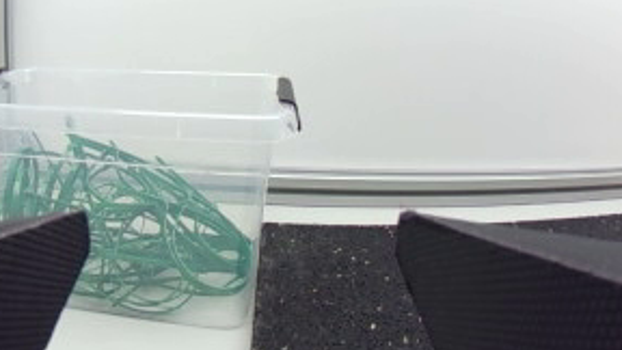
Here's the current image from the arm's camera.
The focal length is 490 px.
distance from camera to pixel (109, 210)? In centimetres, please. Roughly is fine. Somewhere near 32 cm.
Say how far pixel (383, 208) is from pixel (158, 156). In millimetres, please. About 370 mm, straight-line.
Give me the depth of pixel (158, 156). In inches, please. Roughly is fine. I'd estimate 12 in.
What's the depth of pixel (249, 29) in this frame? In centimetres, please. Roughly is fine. Somewhere near 59 cm.
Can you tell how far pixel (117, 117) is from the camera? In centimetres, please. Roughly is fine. It's about 29 cm away.
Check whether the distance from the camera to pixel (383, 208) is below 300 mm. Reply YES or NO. NO.
